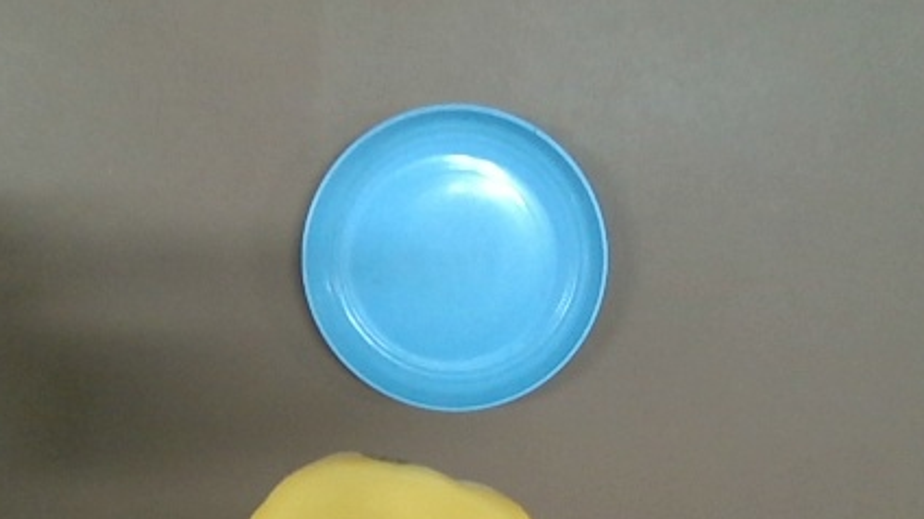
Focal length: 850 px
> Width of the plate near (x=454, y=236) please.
Approximately 19.7 centimetres
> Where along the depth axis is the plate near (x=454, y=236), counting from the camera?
Approximately 55.6 centimetres
